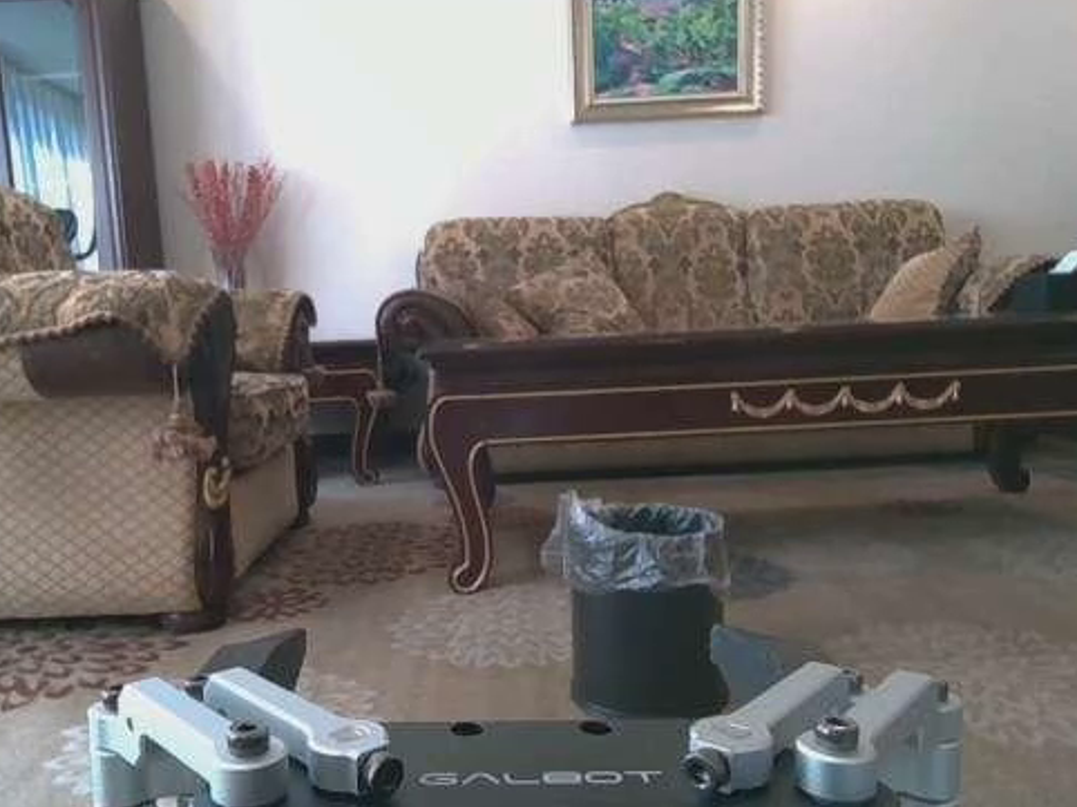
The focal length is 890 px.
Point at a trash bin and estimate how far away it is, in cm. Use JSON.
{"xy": [644, 566], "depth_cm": 115.3}
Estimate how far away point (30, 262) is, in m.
2.189
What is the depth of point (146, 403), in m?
1.563
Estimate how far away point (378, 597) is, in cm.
183.8
